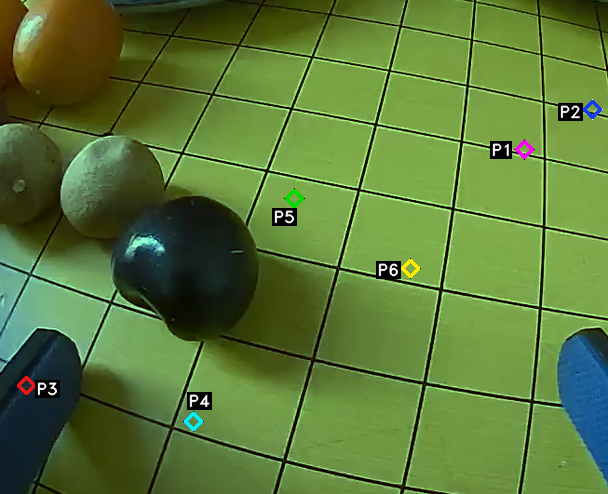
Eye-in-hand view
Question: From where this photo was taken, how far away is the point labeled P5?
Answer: 0.14 m

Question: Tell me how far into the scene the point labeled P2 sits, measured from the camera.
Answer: 0.15 m

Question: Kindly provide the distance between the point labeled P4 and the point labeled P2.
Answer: 0.14 m

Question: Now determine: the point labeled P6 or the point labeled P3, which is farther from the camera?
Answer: the point labeled P6

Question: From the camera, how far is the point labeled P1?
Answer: 0.15 m

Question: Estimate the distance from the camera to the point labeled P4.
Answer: 0.11 m

